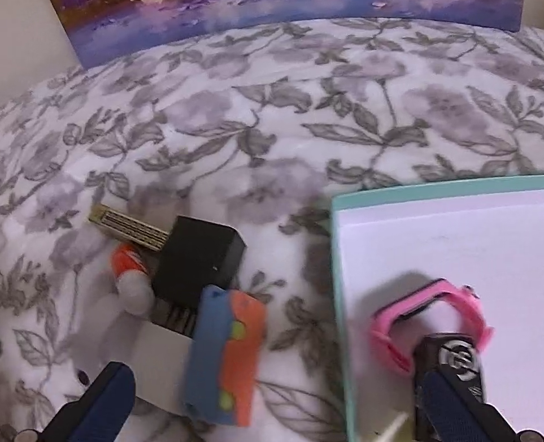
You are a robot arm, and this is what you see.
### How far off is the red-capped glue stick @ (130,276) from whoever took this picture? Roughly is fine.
It's about 18 cm away.

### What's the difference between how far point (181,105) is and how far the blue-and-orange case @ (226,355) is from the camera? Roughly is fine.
13 cm.

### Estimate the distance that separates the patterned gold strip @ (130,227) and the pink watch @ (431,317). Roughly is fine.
About 20 cm, straight-line.

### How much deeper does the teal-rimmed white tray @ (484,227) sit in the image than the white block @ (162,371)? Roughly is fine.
It's 3 cm deeper.

